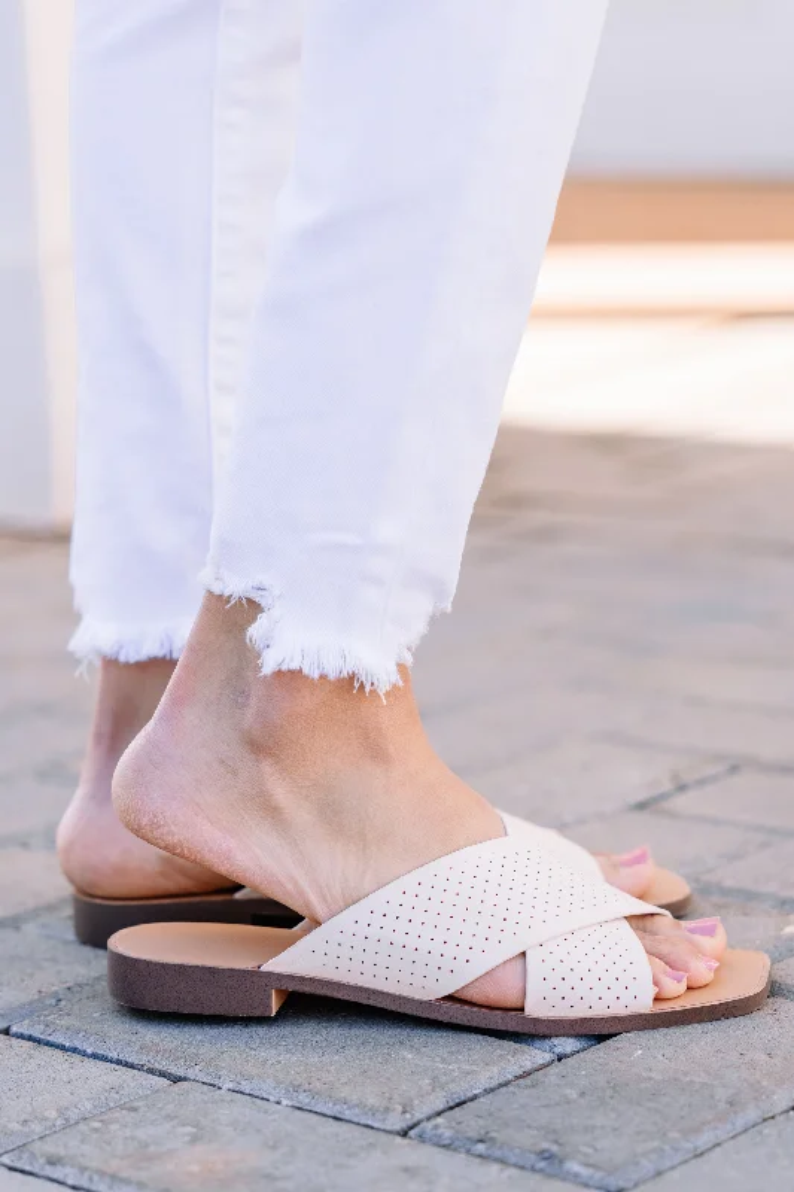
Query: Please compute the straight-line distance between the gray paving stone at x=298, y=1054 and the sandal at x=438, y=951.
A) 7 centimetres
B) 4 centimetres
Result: A
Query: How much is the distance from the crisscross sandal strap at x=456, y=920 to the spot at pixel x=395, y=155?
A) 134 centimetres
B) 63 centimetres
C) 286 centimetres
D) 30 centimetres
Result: D
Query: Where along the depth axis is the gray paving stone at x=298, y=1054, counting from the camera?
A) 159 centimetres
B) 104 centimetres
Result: B
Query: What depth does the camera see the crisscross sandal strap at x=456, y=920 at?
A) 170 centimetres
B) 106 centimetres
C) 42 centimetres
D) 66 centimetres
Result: B
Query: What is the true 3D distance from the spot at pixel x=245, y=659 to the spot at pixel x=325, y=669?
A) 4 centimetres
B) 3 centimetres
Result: A
